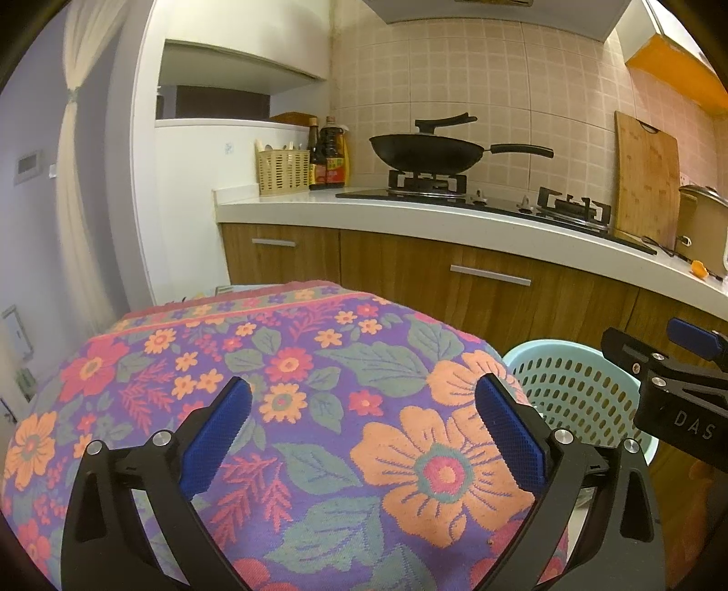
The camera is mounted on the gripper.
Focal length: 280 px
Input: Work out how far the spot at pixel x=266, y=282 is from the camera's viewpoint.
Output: Approx. 0.711 m
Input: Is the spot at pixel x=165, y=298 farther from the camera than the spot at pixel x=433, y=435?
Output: Yep
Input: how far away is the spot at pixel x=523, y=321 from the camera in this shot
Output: Approx. 0.451 m
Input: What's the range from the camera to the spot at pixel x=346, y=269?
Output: Approx. 0.581 m
